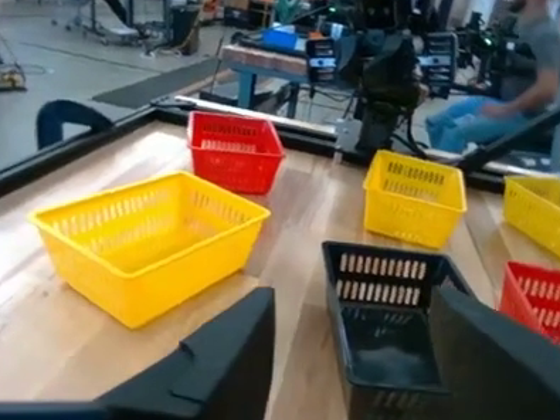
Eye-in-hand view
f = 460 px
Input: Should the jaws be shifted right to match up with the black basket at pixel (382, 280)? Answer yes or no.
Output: yes
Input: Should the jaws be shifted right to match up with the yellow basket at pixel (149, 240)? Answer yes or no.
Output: no
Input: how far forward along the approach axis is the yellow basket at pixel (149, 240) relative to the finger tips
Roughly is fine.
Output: 30 centimeters
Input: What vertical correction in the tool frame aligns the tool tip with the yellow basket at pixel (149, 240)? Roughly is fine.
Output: down by 10 centimeters
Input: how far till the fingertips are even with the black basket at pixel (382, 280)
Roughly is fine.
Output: 26 centimeters
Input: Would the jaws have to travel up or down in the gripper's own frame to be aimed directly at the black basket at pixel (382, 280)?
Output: down
